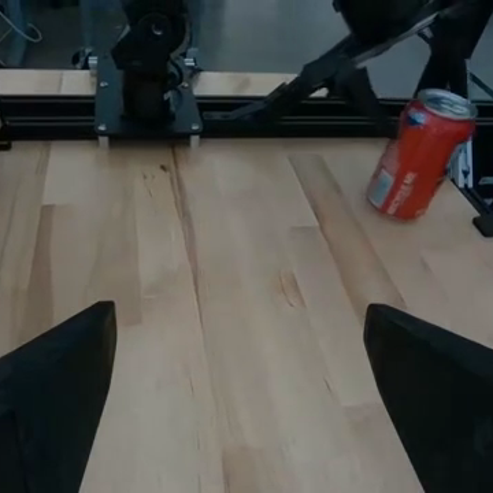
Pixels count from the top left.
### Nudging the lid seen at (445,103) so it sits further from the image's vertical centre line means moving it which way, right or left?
right

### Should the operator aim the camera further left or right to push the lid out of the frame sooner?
left

